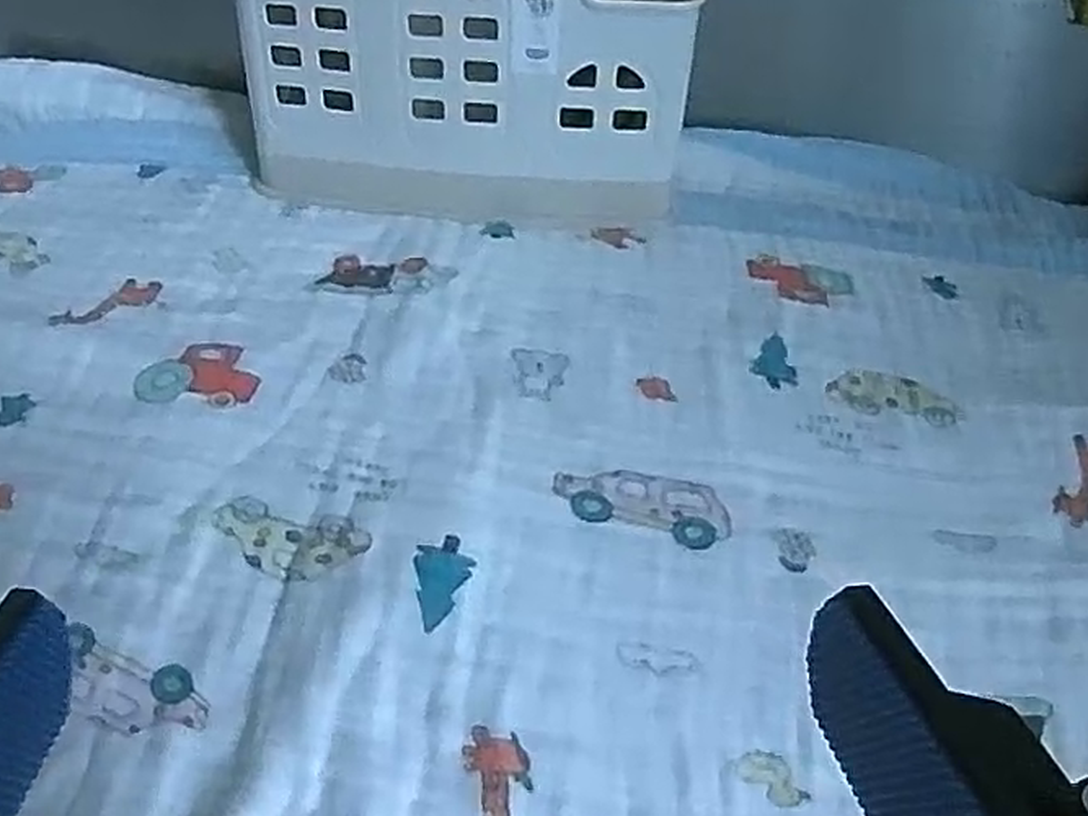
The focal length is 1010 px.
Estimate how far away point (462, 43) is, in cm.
38.8
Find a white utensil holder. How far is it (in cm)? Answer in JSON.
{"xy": [431, 59], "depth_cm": 39.7}
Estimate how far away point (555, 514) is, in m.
0.302
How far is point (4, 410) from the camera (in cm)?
34.3
